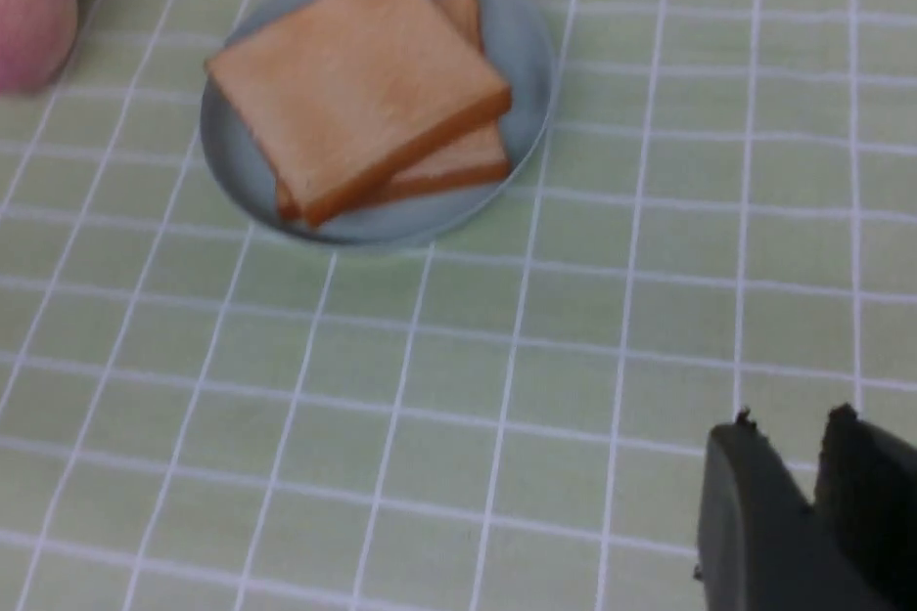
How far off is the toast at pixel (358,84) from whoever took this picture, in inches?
17.6in

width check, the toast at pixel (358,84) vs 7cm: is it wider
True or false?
true

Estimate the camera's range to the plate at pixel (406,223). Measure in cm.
44.1cm

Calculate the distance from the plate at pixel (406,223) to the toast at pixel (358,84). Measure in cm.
7.5cm

